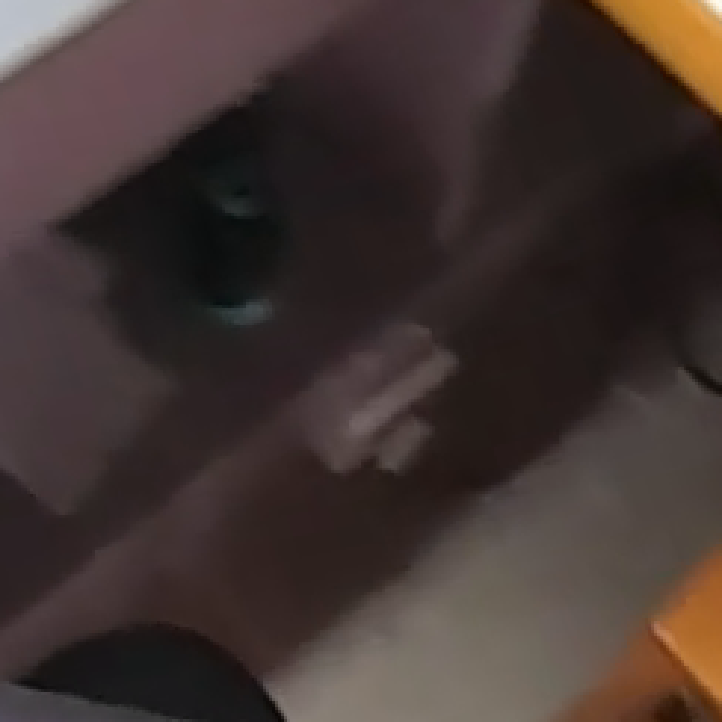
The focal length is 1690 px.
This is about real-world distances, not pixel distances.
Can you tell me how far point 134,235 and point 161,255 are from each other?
0.022 m

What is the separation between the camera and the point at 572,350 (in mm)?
1360

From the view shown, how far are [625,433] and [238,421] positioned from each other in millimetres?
351

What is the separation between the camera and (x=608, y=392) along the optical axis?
135.5cm

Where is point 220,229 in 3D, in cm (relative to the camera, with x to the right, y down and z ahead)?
(-8.6, -8.1, 102.9)

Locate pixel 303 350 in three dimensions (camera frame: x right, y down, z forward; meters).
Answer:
(-0.036, -0.007, 1.052)

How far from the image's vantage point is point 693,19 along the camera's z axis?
550mm

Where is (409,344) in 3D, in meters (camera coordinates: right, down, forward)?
(0.031, -0.011, 1.083)

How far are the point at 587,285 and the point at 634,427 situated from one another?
0.143m

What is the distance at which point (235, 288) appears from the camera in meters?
1.054

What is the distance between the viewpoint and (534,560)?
1.221 metres

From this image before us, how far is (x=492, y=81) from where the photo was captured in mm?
924

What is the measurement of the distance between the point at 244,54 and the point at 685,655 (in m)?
0.355

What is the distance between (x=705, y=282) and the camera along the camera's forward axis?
134.6 cm

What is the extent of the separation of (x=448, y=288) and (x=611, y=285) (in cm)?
28.2

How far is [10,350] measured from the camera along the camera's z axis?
1044 millimetres

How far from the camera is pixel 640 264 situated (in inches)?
53.06
